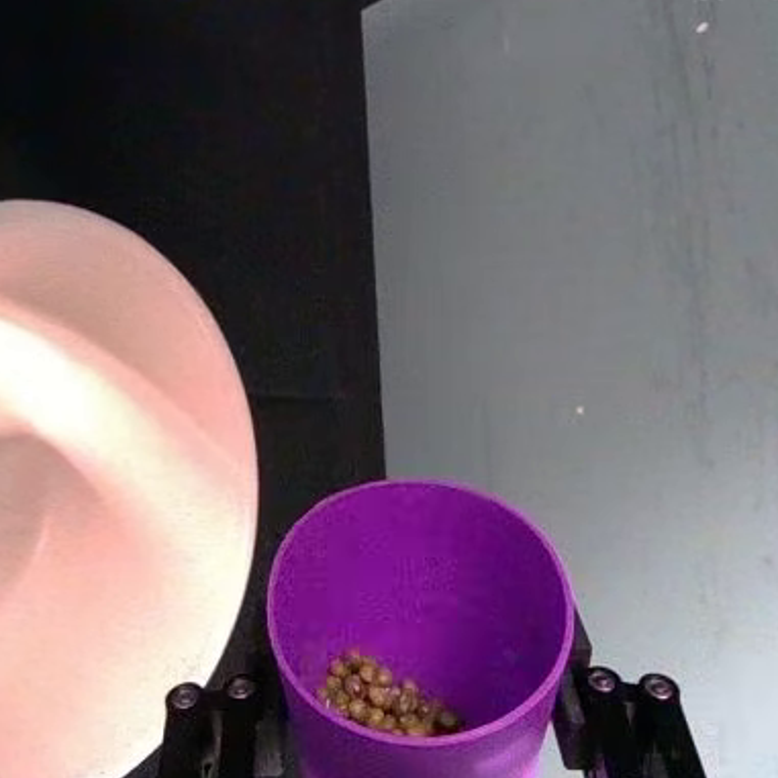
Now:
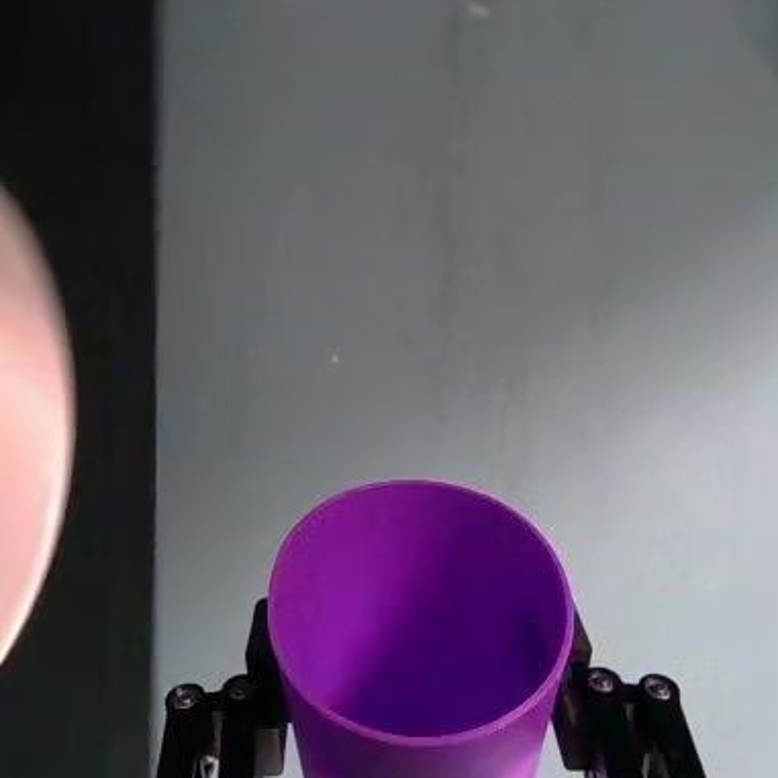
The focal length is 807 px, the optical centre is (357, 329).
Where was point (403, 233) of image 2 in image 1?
[641, 272]
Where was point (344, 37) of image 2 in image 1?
[562, 81]
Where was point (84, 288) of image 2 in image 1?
[302, 350]
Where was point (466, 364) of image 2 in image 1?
[725, 406]
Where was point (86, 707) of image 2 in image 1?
hidden
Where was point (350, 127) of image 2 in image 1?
[576, 170]
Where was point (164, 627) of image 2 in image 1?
hidden
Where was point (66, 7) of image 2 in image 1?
[272, 98]
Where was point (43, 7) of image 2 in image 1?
[251, 101]
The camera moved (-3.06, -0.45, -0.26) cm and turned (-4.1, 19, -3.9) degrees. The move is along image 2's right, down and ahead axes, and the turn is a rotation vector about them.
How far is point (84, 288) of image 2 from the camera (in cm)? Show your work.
Match in image 1: (302, 350)
Lens distortion: small
With the camera's turn undone = (302, 350) rotated by (4.1, -19, 3.9) degrees = (17, 277)
Disparity in x = 17 - 84 = -67 px
Pixels from centre = 17 - 357 = -340 px
Depth = (focal length · move right - pixels from centre · move ahead) / disparity = (807 · (-3.06) - (-340) · (-0.26)) / (-67) = (-2469.42 - 88.4) / (-67) = -2557.82 / (-67) = 38.2 cm
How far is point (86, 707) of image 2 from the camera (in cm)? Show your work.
Match in image 1: hidden, so can't triangulate
Depth ≈ 37.8 cm
